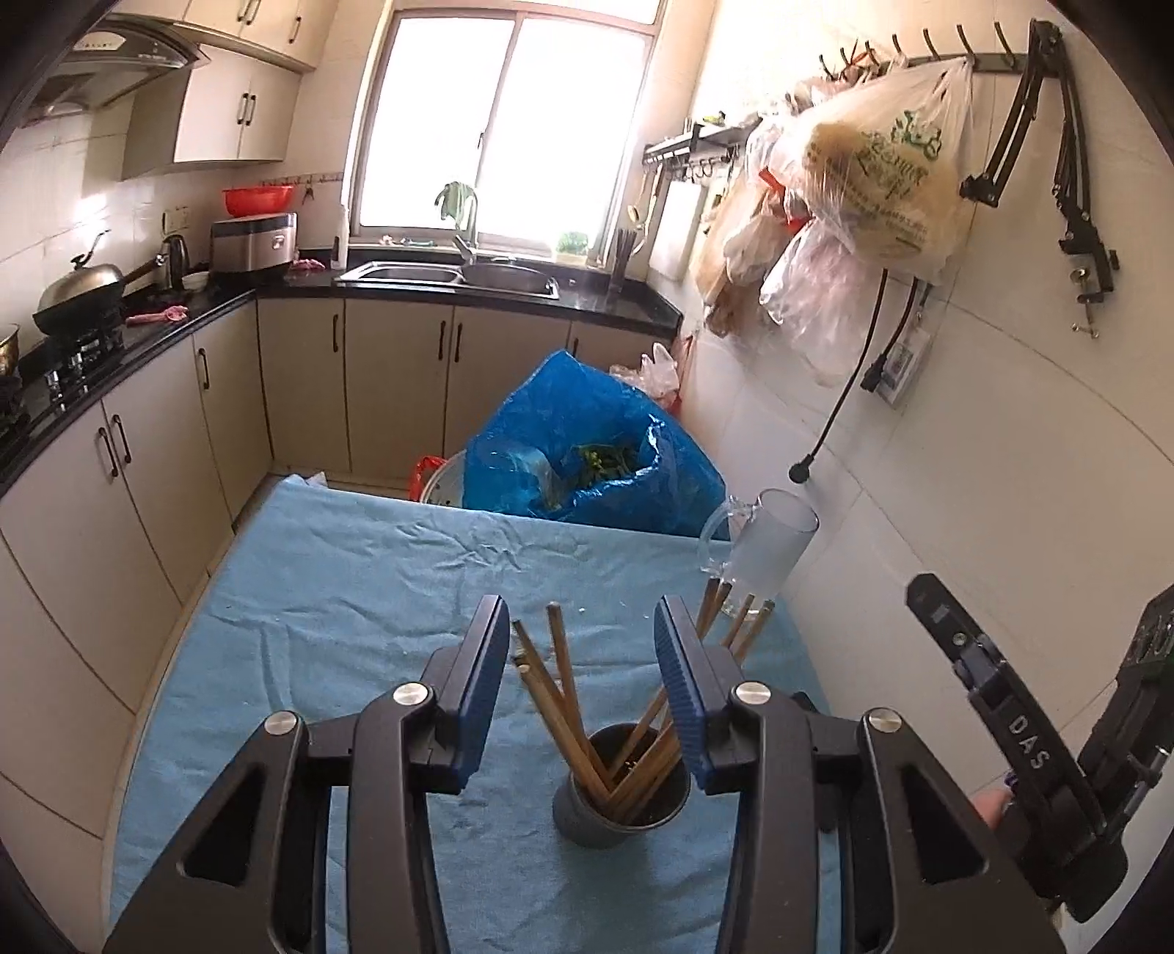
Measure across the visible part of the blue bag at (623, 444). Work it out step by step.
Physical size ≈ 39.6 cm
Endpoints: (487, 426), (705, 456)
Apparent size = √((705 - 487)² + (456 - 426)²) = 220 px
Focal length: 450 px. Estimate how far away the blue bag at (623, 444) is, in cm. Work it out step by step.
Distance = focal length × physical size / apparent size = 450 × 39.6 / 220 = 81.0 cm
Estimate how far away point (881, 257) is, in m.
0.41
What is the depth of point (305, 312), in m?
1.19
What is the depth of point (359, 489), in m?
1.56
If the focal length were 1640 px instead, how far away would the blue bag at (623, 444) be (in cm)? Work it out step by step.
Distance = focal length × physical size / apparent size = 1640 × 39.6 / 220 = 295.2 cm
